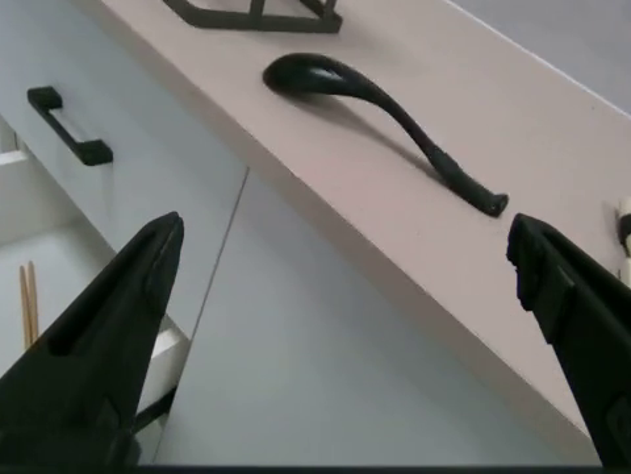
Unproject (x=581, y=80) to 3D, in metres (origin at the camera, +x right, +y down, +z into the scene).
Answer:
(0.400, -0.235, 0.635)

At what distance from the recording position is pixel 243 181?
0.833 ft

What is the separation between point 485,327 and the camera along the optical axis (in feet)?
0.59

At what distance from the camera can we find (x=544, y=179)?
0.33 metres

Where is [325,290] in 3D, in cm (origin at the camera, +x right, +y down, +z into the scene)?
(0.5, 3.0, 24.0)

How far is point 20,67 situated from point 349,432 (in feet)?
1.47

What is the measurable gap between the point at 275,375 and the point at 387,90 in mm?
231

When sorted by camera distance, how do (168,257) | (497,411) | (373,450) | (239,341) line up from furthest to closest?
(239,341)
(373,450)
(497,411)
(168,257)

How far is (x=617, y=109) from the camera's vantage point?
618 millimetres

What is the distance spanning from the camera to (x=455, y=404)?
20.8cm

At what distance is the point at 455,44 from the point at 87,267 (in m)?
0.58

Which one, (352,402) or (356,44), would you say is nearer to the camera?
(352,402)

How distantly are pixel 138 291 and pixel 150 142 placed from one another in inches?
9.70

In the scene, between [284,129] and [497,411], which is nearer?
[497,411]

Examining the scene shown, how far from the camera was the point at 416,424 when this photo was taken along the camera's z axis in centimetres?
23.2

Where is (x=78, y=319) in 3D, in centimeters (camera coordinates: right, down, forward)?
(-4.5, 1.6, 8.0)

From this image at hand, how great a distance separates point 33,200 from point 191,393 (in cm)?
34.9

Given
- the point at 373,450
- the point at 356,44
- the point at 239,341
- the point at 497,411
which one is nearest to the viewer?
the point at 497,411

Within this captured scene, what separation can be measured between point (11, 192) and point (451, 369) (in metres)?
0.56

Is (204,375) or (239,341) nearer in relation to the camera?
(239,341)

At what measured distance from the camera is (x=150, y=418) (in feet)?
1.64

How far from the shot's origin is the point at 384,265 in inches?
7.54

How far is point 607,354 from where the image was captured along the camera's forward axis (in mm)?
80
